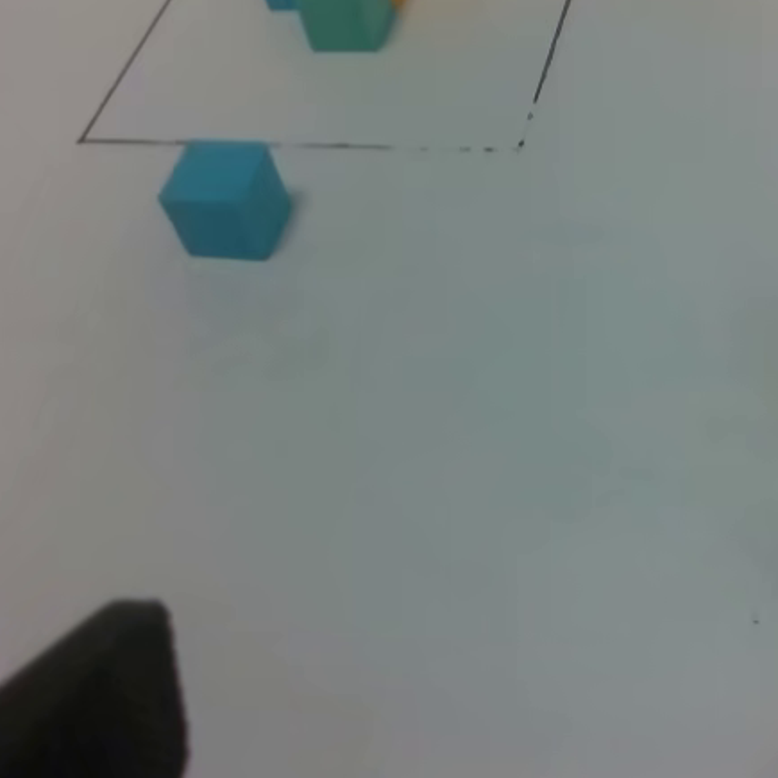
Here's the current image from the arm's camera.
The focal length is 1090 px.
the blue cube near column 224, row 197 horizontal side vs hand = left
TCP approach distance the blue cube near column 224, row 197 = 14.9 in
